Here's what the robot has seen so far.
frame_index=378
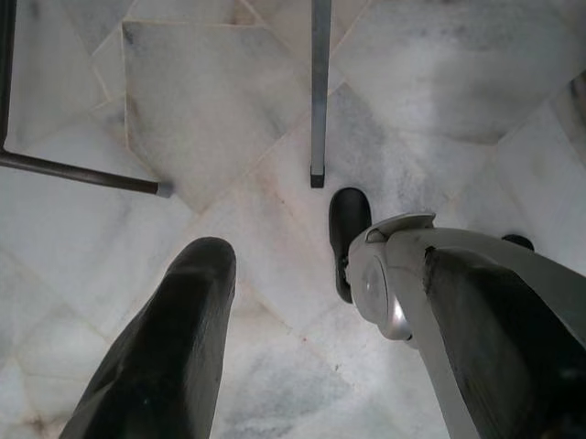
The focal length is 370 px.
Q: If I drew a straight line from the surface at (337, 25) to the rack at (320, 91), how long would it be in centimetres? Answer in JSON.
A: {"answer_cm": 23.8}
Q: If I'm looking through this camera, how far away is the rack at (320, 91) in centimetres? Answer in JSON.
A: {"answer_cm": 44.4}
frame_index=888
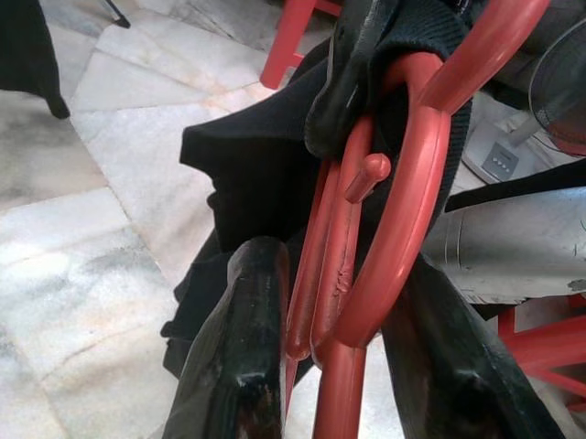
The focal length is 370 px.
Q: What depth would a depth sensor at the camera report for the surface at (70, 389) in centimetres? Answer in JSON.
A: {"answer_cm": 68.0}
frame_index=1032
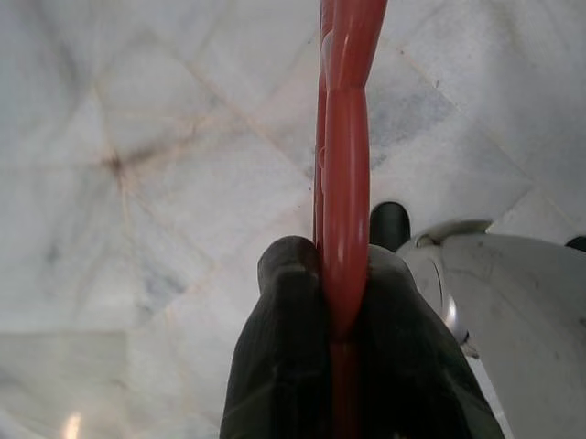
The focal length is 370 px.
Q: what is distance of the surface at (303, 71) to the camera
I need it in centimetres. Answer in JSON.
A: {"answer_cm": 62.7}
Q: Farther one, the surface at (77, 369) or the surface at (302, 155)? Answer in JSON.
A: {"answer": "surface at (77, 369)"}
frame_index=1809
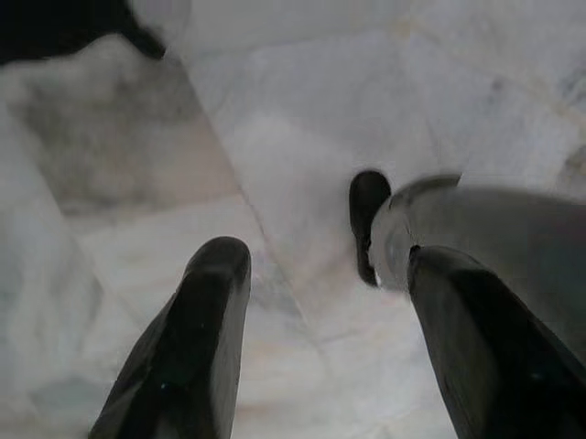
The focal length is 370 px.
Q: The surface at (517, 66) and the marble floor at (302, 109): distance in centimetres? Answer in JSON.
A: {"answer_cm": 35.7}
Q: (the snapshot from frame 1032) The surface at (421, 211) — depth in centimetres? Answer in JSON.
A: {"answer_cm": 62.2}
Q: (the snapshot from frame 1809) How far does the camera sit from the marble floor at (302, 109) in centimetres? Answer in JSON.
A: {"answer_cm": 61.5}
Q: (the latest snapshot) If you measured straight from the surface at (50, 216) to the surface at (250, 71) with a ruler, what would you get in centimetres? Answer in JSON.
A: {"answer_cm": 43.3}
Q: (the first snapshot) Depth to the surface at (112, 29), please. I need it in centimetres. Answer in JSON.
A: {"answer_cm": 62.2}
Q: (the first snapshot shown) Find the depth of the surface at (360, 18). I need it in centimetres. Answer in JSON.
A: {"answer_cm": 60.6}
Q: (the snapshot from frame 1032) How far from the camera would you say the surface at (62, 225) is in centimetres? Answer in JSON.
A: {"answer_cm": 70.8}
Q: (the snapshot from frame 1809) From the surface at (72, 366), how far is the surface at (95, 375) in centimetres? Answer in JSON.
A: {"answer_cm": 4.6}
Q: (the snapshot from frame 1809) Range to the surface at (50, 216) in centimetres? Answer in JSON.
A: {"answer_cm": 65.5}
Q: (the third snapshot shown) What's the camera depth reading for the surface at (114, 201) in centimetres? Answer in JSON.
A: {"answer_cm": 68.7}
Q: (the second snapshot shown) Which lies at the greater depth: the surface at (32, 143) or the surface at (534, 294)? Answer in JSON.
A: {"answer": "surface at (32, 143)"}
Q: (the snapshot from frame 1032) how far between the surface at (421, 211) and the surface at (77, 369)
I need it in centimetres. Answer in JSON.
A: {"answer_cm": 74.3}
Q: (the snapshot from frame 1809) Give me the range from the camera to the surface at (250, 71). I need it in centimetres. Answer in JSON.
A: {"answer_cm": 61.3}
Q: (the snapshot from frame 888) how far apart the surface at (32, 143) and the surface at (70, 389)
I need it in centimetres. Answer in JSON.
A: {"answer_cm": 56.7}
